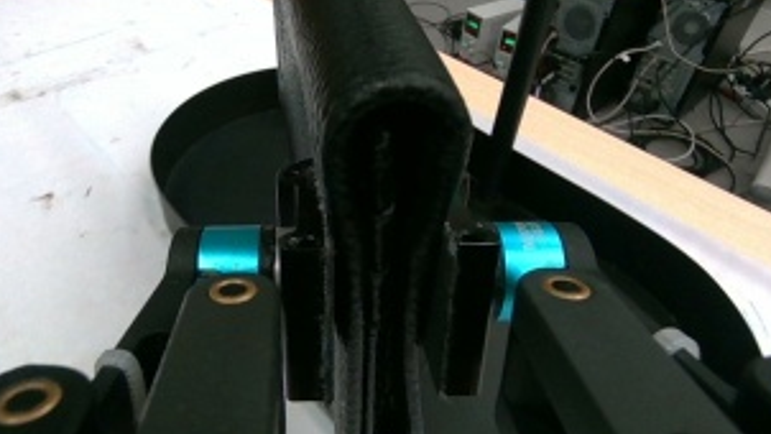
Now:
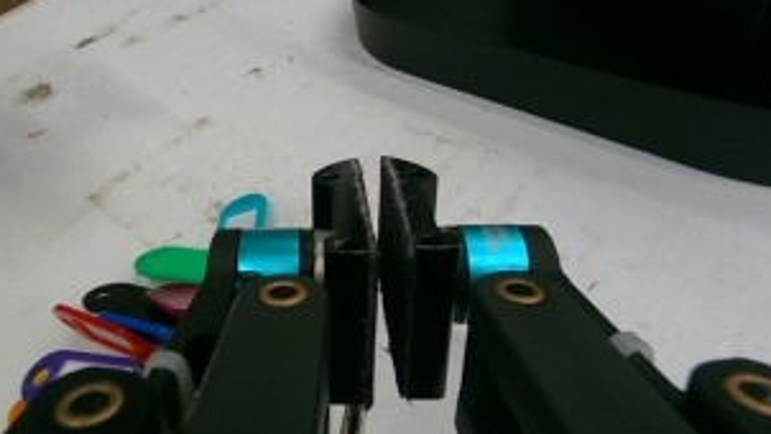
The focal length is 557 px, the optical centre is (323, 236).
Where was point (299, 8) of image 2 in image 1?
[133, 124]
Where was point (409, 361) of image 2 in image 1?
on the gripper
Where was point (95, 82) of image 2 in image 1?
out of view
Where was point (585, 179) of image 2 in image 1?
out of view
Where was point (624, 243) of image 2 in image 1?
out of view
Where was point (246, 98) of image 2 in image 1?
[18, 232]
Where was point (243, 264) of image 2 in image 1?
on the gripper
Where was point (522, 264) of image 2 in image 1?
on the gripper
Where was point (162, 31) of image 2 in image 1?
out of view
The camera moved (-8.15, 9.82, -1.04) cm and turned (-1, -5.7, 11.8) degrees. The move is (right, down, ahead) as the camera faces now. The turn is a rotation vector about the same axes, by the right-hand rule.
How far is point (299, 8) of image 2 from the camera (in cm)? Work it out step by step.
Same point in image 1: (133, 124)
Lens distortion: small
Corrected for the turn = (133, 124) rotated by (1, 5.7, -11.8) degrees = (173, 152)
Parallax in y = 152 - 8 = 144 px
Pixels from centre = 152 - 236 = -84 px
Depth = (focal length * move down - pixels from centre * move ahead) / parallax = (557 * 9.82 - (-84) * (-1.04)) / 144 = (5469.74 - 87.36) / 144 = 5382.38 / 144 = 37.4 cm
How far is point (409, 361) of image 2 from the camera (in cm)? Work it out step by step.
Same point in image 1: it moves with the camera, so can't triangulate
Depth by eye: about 8.7 cm
